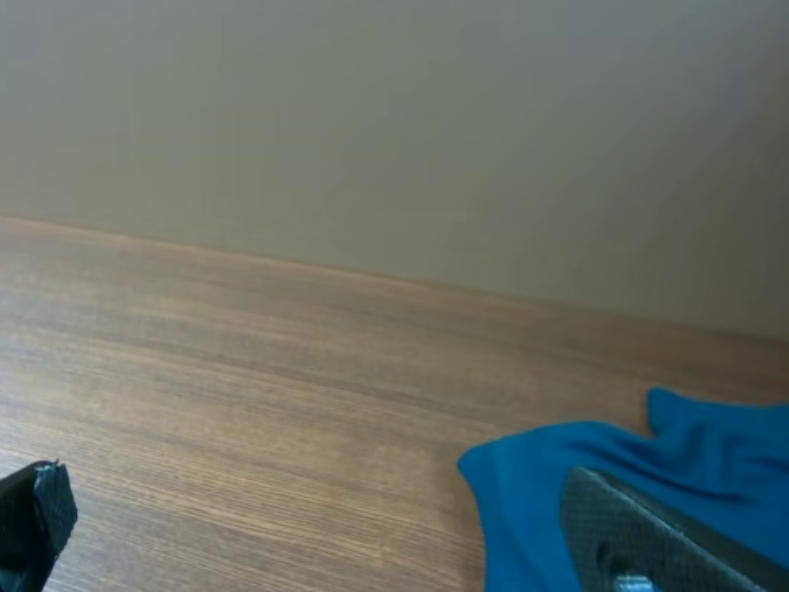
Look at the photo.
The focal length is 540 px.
> how far in front of the tool tip is the blue cloth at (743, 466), along the approach
About 21.7 cm
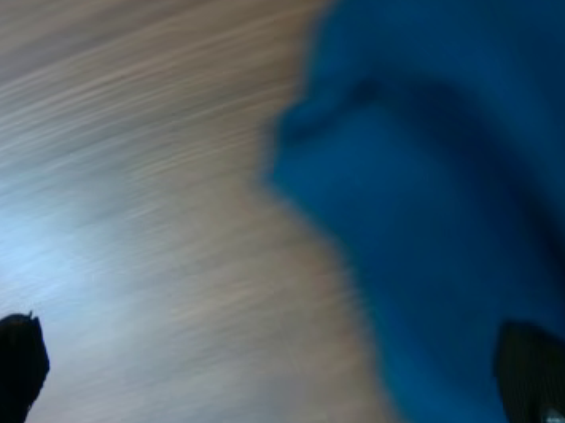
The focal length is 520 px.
> how far in front of the tool tip is the blue garment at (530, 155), along the approach
About 8.6 cm
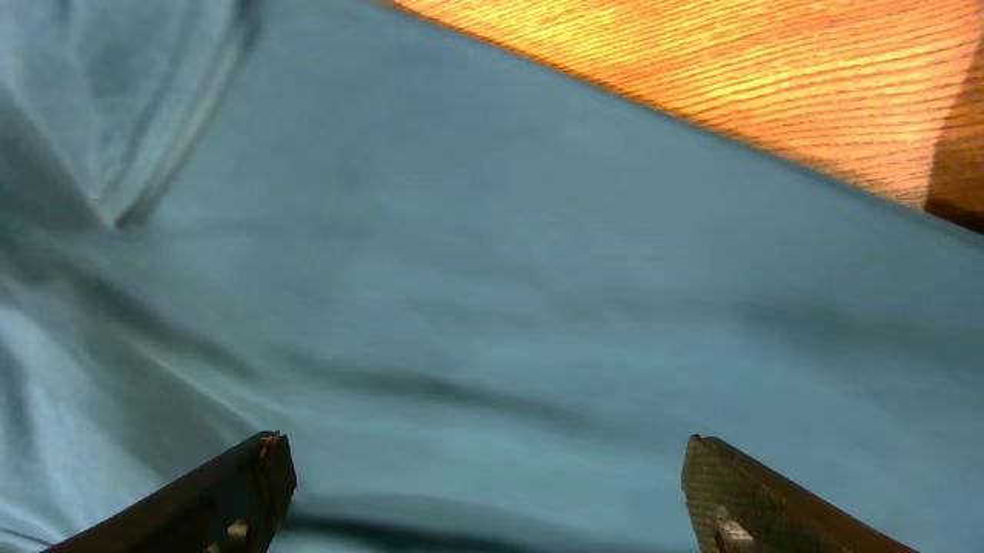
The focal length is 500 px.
> how far in front of the tool tip is the blue cloth at (463, 274), along the approach
About 14.9 cm
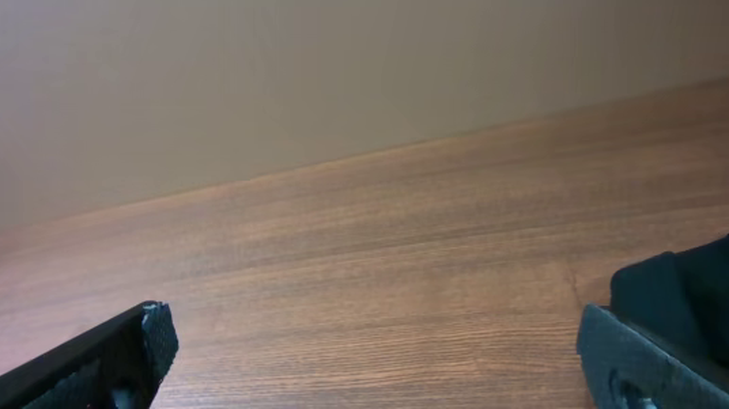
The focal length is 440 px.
> how far in front of the tool tip is the dark cloth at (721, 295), along the approach
About 13.6 cm
